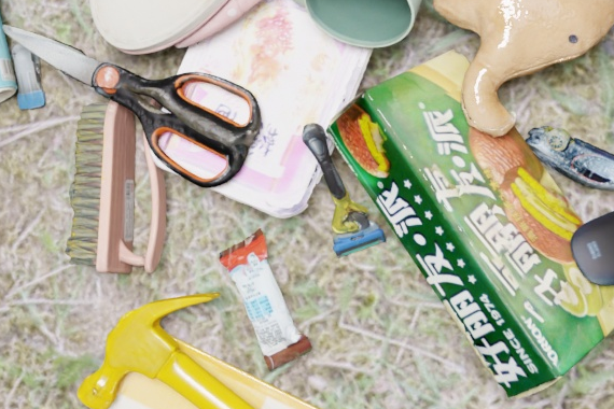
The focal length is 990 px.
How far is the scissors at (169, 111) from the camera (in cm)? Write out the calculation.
Edge pixels: (3, 27), (244, 164)
Physical size across the line of sight ~ 21.6 cm
Size in pixels = sqrt((244 - 3)**2 + (164 - 27)**2) = 277 px
Distance = focal length * physical size / size in pixels = 990 * 21.6 / 277 = 77.2 cm
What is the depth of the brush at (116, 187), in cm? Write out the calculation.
Edge pixels: (115, 102), (105, 273)
Physical size across the line of sight ~ 13.9 cm
Size in pixels = sqrt((115 - 105)**2 + (273 - 102)**2) = 171 px
Distance = focal length * physical size / size in pixels = 990 * 13.9 / 171 = 80.5 cm
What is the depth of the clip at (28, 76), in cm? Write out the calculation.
Edge pixels: (21, 45), (29, 109)
Physical size across the line of sight ~ 5.6 cm
Size in pixels = sqrt((29 - 21)**2 + (109 - 45)**2) = 64 px
Distance = focal length * physical size / size in pixels = 990 * 5.6 / 64 = 86.6 cm
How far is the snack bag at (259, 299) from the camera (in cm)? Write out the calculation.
Edge pixels: (239, 242), (293, 360)
Physical size across the line of sight ~ 10.3 cm
Size in pixels = sqrt((293 - 239)**2 + (360 - 242)**2) = 130 px
Distance = focal length * physical size / size in pixels = 990 * 10.3 / 130 = 78.4 cm
